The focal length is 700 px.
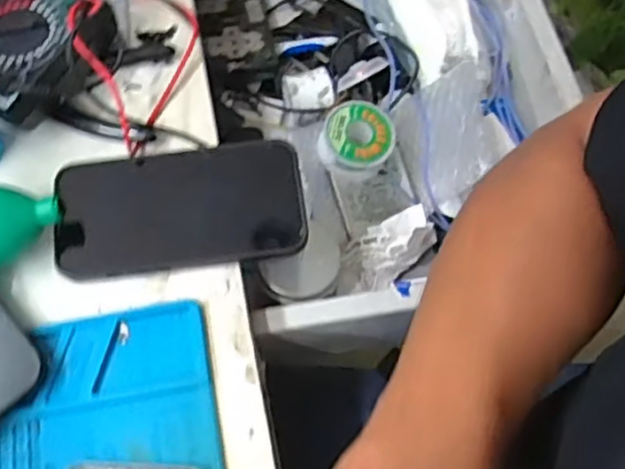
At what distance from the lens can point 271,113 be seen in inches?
22.01

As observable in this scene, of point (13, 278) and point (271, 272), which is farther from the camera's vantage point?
point (271, 272)

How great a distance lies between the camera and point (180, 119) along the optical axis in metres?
0.454

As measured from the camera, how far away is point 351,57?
0.592 meters

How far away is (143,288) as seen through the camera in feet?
1.358

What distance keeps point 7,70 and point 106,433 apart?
22.4 centimetres

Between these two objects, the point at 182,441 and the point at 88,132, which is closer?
the point at 182,441

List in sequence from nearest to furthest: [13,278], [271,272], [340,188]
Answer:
[13,278] < [271,272] < [340,188]

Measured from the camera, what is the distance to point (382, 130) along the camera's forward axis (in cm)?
52.7

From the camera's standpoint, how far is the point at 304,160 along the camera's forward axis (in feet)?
1.755

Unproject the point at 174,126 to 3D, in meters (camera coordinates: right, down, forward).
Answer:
(-0.090, -0.071, 0.453)

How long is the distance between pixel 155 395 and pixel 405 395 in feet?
0.455

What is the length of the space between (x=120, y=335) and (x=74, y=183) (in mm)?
105

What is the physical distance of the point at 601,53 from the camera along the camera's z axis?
3.299 feet

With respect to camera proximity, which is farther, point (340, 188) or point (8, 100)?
point (340, 188)

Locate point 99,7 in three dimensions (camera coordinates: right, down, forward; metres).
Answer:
(-0.135, -0.144, 0.435)

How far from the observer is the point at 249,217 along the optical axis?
0.423 m

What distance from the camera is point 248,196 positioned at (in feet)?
1.397

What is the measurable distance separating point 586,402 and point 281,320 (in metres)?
0.180

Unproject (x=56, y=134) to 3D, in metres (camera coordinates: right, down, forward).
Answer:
(-0.166, -0.065, 0.446)

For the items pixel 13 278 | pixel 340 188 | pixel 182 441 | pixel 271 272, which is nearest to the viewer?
pixel 182 441

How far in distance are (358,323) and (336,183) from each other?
0.134 metres

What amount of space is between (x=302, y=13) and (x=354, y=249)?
0.236 m
